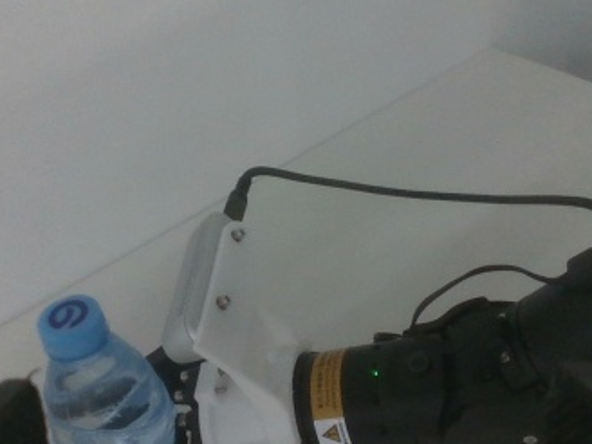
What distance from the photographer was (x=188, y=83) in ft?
2.119

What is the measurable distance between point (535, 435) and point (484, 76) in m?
0.554

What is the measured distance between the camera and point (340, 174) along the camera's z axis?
73.8 centimetres

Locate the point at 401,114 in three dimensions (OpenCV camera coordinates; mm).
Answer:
(103, -105, 797)

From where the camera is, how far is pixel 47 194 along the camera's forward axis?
2.004 feet

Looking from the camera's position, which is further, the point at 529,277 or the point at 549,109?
the point at 549,109

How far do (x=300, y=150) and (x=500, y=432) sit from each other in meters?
0.462

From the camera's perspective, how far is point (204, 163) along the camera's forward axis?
69.7 centimetres

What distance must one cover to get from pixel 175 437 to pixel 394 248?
29.1 cm

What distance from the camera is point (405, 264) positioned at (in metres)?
0.635

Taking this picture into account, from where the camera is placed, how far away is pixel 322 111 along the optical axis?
0.759 meters

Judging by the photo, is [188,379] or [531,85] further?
[531,85]

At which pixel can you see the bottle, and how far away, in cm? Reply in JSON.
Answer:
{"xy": [107, 410], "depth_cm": 38.8}

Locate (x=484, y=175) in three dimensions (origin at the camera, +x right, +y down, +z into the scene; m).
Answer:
(0.162, -0.040, 0.707)

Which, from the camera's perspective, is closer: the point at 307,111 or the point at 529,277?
the point at 529,277

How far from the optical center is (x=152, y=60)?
2.016 feet

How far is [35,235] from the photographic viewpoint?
62.1cm

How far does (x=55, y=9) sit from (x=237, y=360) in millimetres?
311
